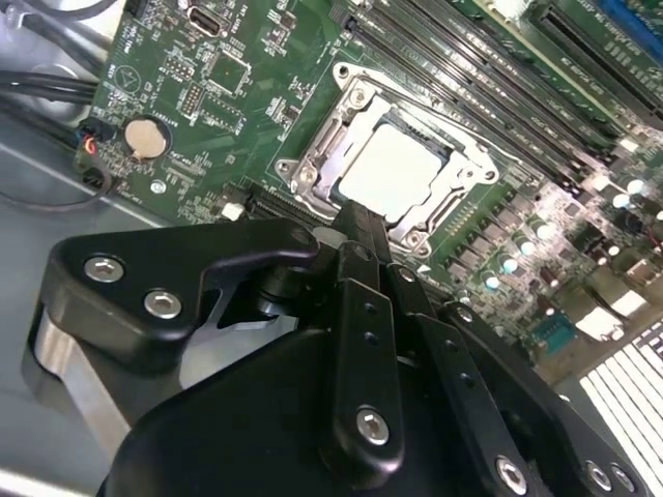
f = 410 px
[request] If I'm looking through this camera, how far away is the cpu at (393, 169)? Use a full sentence.
[reply] The z-distance from the camera to the cpu at (393, 169) is 8.3 inches.
[request] Between point (413, 153) and point (423, 331), what's closest to the camera? Use a full sentence.
[reply] Of point (413, 153) and point (423, 331), the one in front from the camera's view is point (423, 331).
[request] Give the depth of point (469, 460) relative to the camera. Use a full sentence.
[reply] Measured from the camera, point (469, 460) is 2.6 inches away.
[request] farther from camera: point (437, 180) or point (508, 38)? Use a full sentence.
[reply] Given point (437, 180) and point (508, 38), the farther one from the lens is point (437, 180).
